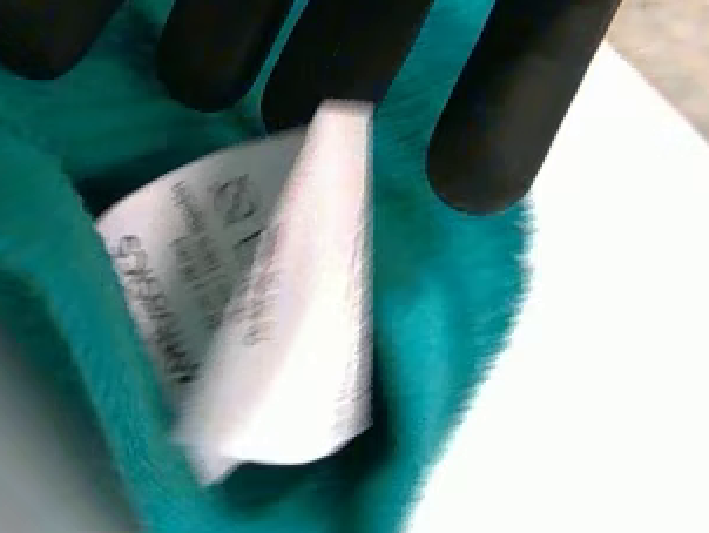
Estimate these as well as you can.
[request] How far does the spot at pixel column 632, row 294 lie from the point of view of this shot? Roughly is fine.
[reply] Looks like 0.32 metres.
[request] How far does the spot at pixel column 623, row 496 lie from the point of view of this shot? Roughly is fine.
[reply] Looks like 0.23 metres.
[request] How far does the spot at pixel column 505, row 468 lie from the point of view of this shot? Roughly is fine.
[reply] Looks like 0.20 metres.
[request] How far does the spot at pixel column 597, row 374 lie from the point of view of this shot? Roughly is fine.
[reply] Looks like 0.26 metres.
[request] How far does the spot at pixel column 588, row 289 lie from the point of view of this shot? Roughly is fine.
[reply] Looks like 0.29 metres.
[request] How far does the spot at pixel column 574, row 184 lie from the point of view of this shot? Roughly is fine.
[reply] Looks like 0.35 metres.
